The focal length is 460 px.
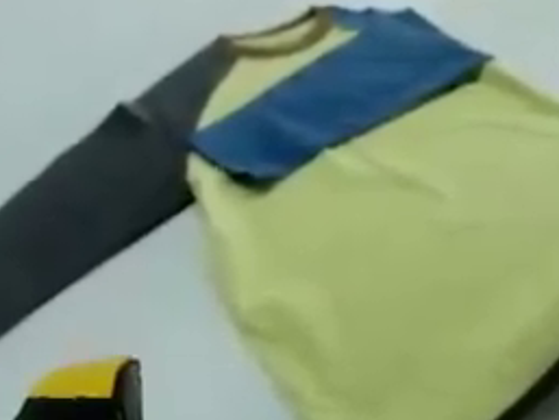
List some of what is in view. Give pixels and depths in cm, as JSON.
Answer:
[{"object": "shirt", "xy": [423, 238], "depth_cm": 30.5}]

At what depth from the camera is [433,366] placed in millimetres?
245

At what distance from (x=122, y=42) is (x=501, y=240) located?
0.47 meters

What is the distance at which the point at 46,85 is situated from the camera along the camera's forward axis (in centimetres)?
46.7

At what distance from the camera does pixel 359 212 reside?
0.33 m

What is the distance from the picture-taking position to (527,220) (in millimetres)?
305

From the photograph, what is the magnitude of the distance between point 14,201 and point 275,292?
251mm

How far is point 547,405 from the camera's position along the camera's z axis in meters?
0.22

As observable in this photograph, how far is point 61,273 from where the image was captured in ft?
1.02

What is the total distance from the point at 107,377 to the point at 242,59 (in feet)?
1.35

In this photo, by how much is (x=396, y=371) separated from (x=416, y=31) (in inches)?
15.01

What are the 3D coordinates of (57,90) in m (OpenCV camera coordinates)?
(-0.254, -0.121, 0.458)

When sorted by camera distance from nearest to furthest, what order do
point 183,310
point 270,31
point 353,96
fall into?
point 183,310
point 353,96
point 270,31

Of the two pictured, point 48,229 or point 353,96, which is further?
point 353,96

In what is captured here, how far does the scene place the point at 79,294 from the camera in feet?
0.98

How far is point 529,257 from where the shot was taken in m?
0.28

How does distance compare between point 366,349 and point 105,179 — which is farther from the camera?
point 105,179

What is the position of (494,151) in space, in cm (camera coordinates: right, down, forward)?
(17.9, -4.9, 35.3)
